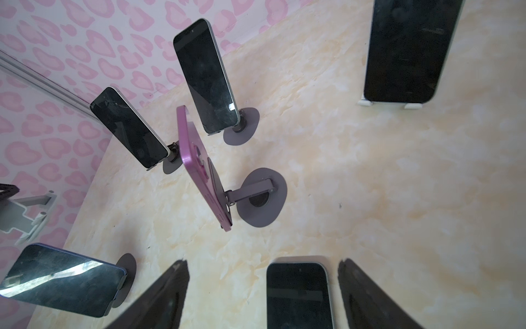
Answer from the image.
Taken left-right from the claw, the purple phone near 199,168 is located 4.7 centimeters left.
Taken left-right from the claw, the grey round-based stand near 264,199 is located 0.7 centimeters right.
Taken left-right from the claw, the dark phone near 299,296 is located 4.1 centimeters right.
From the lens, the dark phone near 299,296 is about 19.4 centimeters away.
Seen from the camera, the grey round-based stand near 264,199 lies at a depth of 26.8 centimeters.
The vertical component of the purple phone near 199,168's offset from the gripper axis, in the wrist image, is 2.0 centimeters up.
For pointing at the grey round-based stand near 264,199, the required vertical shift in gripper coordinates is down.
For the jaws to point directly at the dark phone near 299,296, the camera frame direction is down.
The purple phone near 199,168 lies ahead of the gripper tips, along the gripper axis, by 6.7 centimeters.
